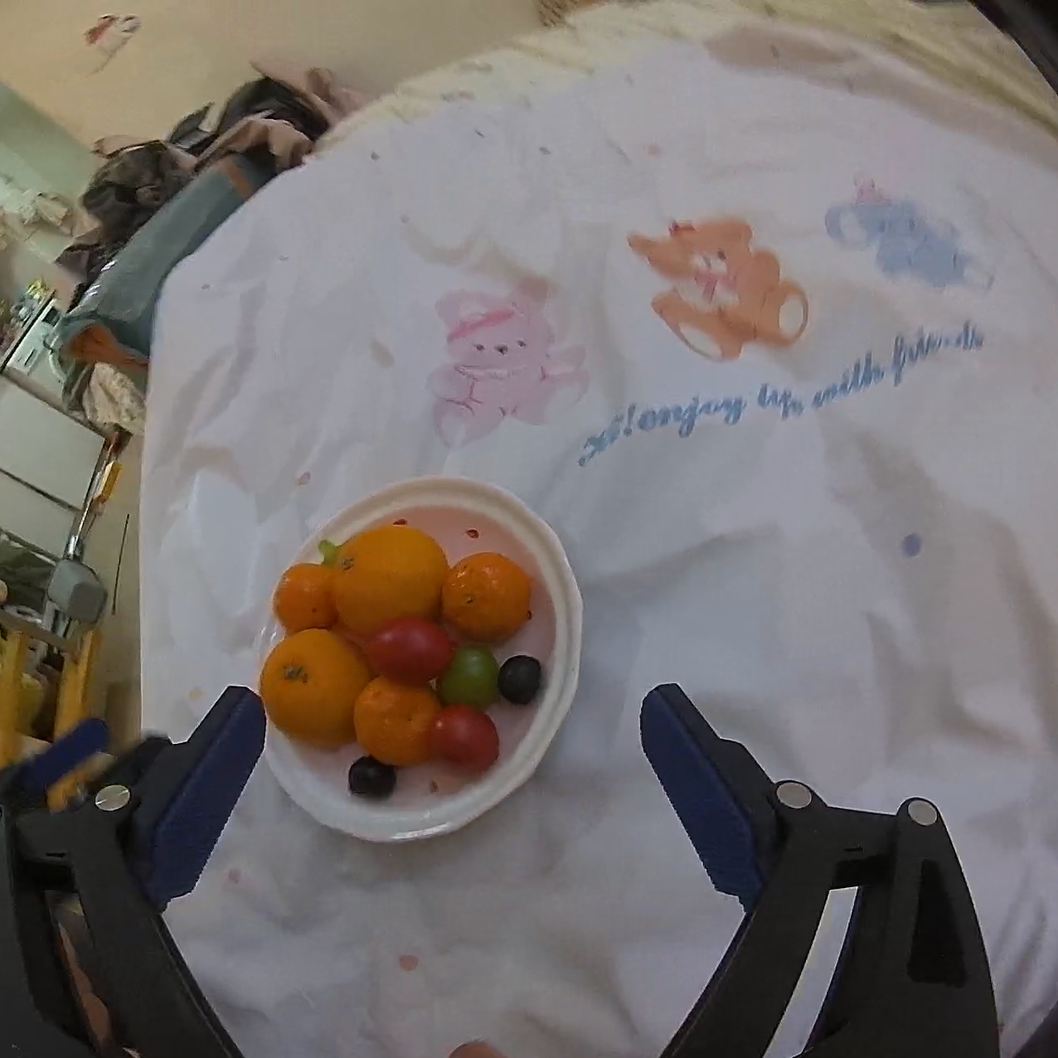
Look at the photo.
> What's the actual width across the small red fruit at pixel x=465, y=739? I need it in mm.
Roughly 32 millimetres.
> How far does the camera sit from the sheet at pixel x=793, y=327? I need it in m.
Roughly 0.224 metres.
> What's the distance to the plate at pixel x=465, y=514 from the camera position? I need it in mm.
Roughly 283 millimetres.
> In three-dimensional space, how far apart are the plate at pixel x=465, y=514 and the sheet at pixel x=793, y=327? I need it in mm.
Roughly 224 millimetres.
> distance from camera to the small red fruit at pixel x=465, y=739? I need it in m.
Roughly 0.214 metres.
